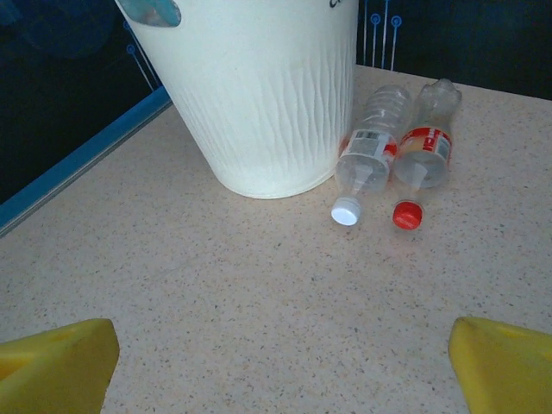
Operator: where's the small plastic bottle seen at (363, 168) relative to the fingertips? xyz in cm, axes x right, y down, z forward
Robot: [10.1, -8.4, 30.7]
